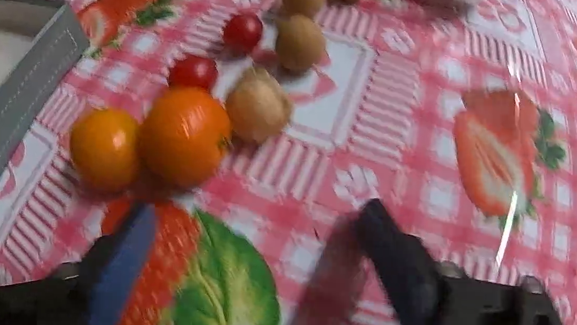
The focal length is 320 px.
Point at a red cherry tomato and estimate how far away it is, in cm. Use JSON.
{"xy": [192, 70], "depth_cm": 14.3}
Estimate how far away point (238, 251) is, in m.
0.117
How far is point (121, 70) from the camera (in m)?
0.171
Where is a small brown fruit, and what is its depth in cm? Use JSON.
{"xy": [301, 41], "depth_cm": 14.6}
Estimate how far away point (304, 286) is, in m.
0.108
